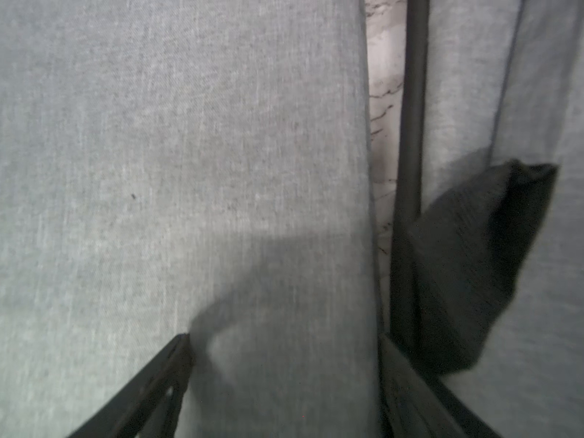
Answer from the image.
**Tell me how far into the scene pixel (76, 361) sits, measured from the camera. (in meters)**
~0.102 meters

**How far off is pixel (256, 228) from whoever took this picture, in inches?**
~4.0 inches

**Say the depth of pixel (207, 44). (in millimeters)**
~108 millimeters

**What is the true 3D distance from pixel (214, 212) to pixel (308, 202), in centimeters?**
~4.0 centimeters

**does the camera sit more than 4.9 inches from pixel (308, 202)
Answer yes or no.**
no

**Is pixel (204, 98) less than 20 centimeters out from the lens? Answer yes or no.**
yes

